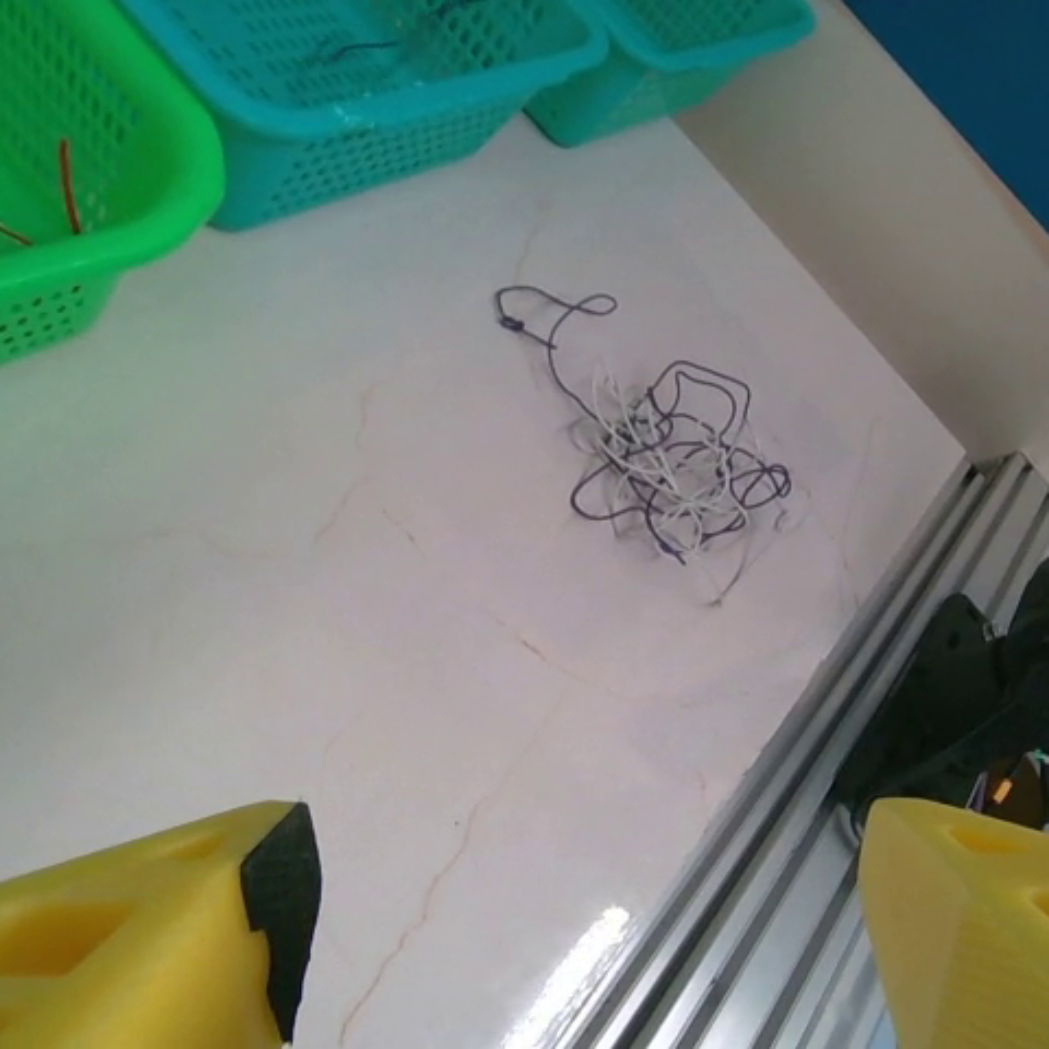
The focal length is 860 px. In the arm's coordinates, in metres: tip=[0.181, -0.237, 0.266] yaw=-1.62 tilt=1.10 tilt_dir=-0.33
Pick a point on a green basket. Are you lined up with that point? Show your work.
Green basket: at (44, 75)
Spot straight below the gripper: (217, 1000)
Gap right in the picture: about -0.145 m
Gap up in the picture: about 0.311 m
Picture right, in the arm's axes = (cos(yaw), sin(yaw)) = (cos(-1.62), sin(-1.62)) = (-0.049, -0.999)
Picture up, in the arm's axes = (-sin(yaw), cos(yaw)) = (0.999, -0.049)
Move = gap right * picture right + gap up * picture up = -0.145 * (-0.049, -0.999) + 0.311 * (0.999, -0.049) = (0.318, 0.130) m
Goal = tip + move = (0.181, -0.237) + (0.318, 0.130) = (0.499, -0.107) m
Distance to move = sqrt(0.318^2 + 0.130^2) = 0.344 m
Lined up (within 0.02 m)? 0.344 >= 0.02, so no
